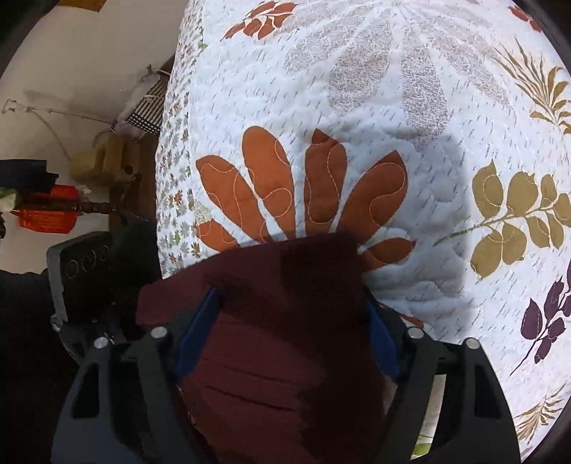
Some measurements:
the spot at <389, 248> distance from viewpoint (cm): 10
camera-to-spot at <230, 82> distance (cm): 13
farther item, the spot at <118, 139> vs the spot at <380, 143>: spot at <118, 139>
distance from camera to the spot at <308, 301> (cm): 12
depth reading for the spot at <356, 142> (cm): 11
sensor-to-spot at <197, 80> distance (cm): 16
spatial distance the spot at <356, 142> to the spot at <230, 82> (cm): 11
the spot at <118, 139> to the spot at <380, 143> dist (cm): 177
